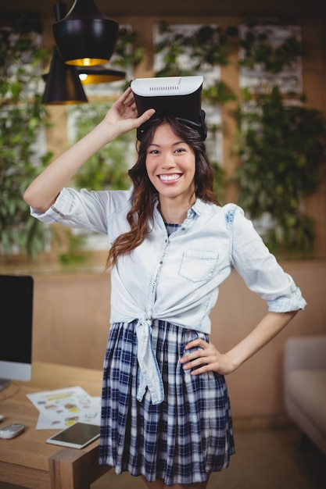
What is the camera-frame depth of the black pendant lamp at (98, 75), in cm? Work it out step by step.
Opposite edges: (78, 76), (125, 73)
Real span across the view ≈ 21.3 cm
Apparent span = √((125 - 78)² + (76 - 73)²) = 47 px
Focal length ≈ 540 px
Depth = focal length · real span / apparent span = 540 · 21.3 / 47 = 244.7 cm
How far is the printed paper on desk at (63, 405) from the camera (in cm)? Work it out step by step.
Opposite edges: (33, 405), (101, 398)
Real span across the view ≈ 25.6 cm
Apparent span = √((101 - 33)² + (405 - 398)²) = 68 px
Depth = focal length · real span / apparent span = 540 · 25.6 / 68 = 203.3 cm
